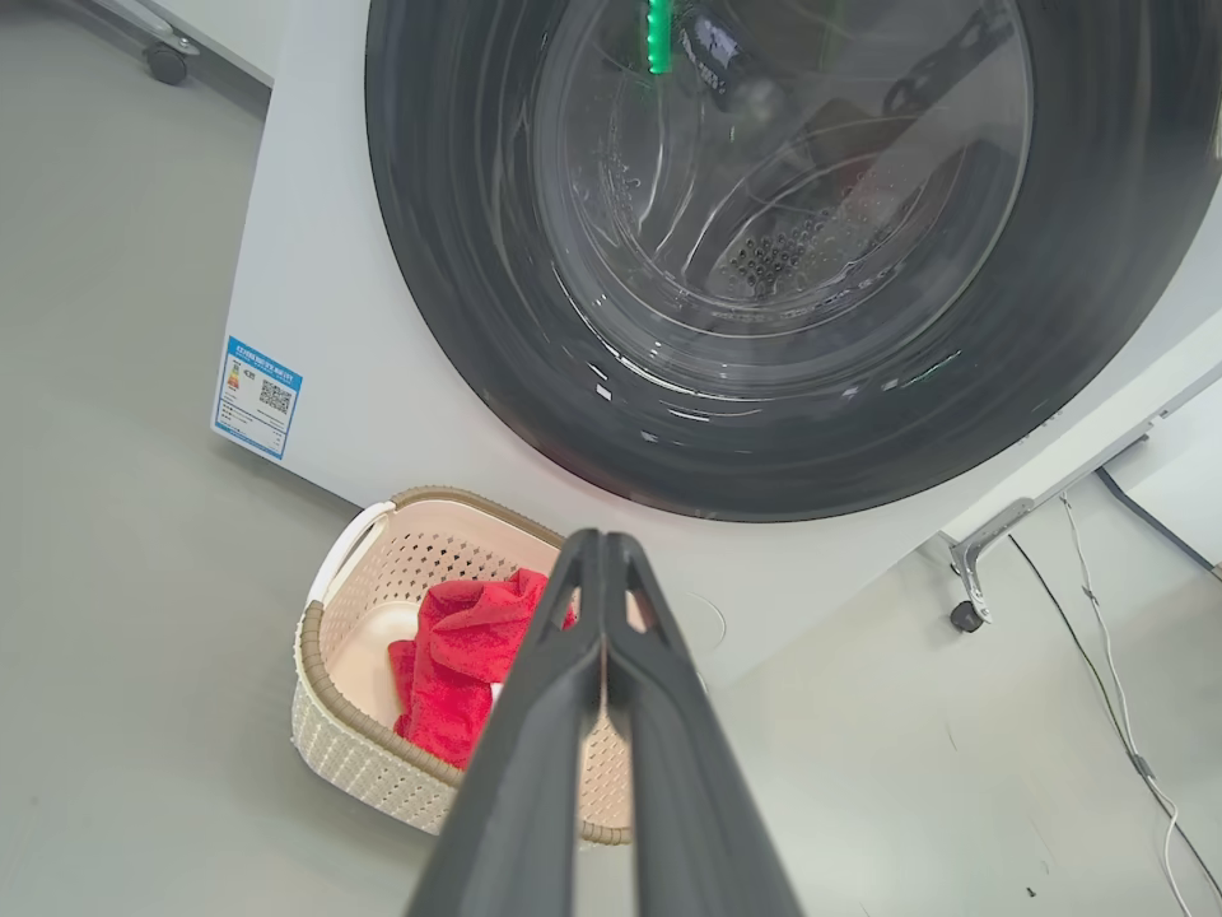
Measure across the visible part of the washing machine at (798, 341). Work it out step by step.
True size ≈ 67.3 cm
Endpoints: (224, 341), (1183, 341)
Size in pixels = 1183 − 224 = 959 px
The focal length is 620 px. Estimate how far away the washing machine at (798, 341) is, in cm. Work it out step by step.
Depth = focal length × true size ÷ size in pixels = 620 × 67.3 ÷ 959 = 43.5 cm
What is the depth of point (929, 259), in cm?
38.5
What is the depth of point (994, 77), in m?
0.321
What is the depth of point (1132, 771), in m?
1.136
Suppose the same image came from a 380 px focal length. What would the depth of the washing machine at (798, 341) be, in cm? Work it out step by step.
Depth = focal length × true size ÷ size in pixels = 380 × 67.3 ÷ 959 = 26.7 cm
